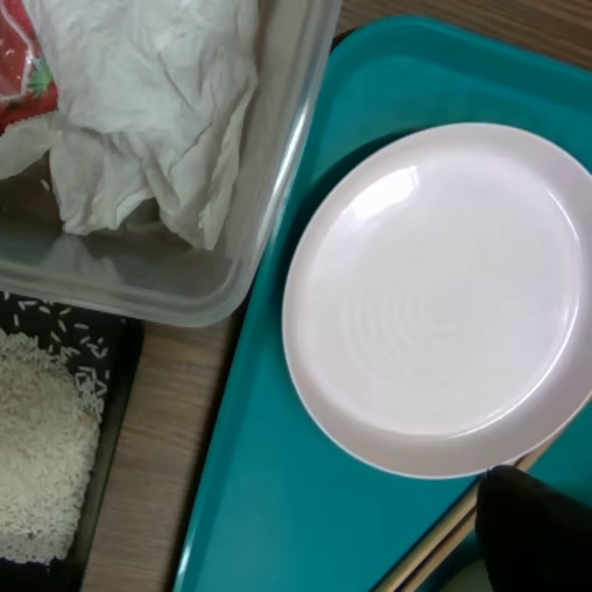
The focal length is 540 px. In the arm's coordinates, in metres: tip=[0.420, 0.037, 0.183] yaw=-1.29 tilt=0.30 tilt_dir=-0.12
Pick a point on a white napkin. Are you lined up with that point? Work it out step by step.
White napkin: pixel (152, 64)
Spot straight below the gripper: (179, 298)
Offset right in the image ≈ -0.013 m
Offset up in the image ≈ 0.108 m
Image right, in the arm's axes = (cos(yaw), sin(yaw)) = (cos(-1.29), sin(-1.29)) = (0.277, -0.961)
Image up, in the arm's axes = (-sin(yaw), cos(yaw)) = (0.961, 0.277)
Move = offset right × image right + offset up × image up = -0.013 × (0.277, -0.961) + 0.108 × (0.961, 0.277) = (0.100, 0.042) m
Target = tip + move = (0.420, 0.037) + (0.100, 0.042) = (0.520, 0.079) m
Distance to move = √(0.100² + 0.042²) = 0.108 m
Lined up (within 0.02 m)? 0.108 ≥ 0.02, so no
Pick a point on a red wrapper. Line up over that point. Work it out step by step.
Red wrapper: pixel (10, 79)
Spot straight below the gripper: (179, 298)
Offset right in the image ≈ -0.070 m
Offset up in the image ≈ 0.098 m
Image right, in the arm's axes = (cos(yaw), sin(yaw)) = (cos(-1.29), sin(-1.29)) = (0.277, -0.961)
Image up, in the arm's axes = (-sin(yaw), cos(yaw)) = (0.961, 0.277)
Move = offset right × image right + offset up × image up = -0.070 × (0.277, -0.961) + 0.098 × (0.961, 0.277) = (0.075, 0.094) m
Target = tip + move = (0.420, 0.037) + (0.075, 0.094) = (0.495, 0.131) m
Distance to move = √(0.075² + 0.094²) = 0.120 m
Lined up already (within 0.02 m)? 0.120 ≥ 0.02, so no
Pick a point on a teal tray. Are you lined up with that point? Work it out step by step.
Teal tray: pixel (309, 520)
Spot straight below the gripper: (179, 298)
Offset right in the image ≈ 0.076 m
Offset up in the image ≈ -0.133 m
Image right, in the arm's axes = (cos(yaw), sin(yaw)) = (cos(-1.29), sin(-1.29)) = (0.277, -0.961)
Image up, in the arm's axes = (-sin(yaw), cos(yaw)) = (0.961, 0.277)
Move = offset right × image right + offset up × image up = 0.076 × (0.277, -0.961) + (-0.133) × (0.961, 0.277) = (-0.107, -0.110) m
Target = tip + move = (0.420, 0.037) + (-0.107, -0.110) = (0.313, -0.073) m
Distance to move = √((-0.107)² + (-0.110)²) = 0.153 m
Lined up (within 0.02 m)? 0.153 ≥ 0.02, so no
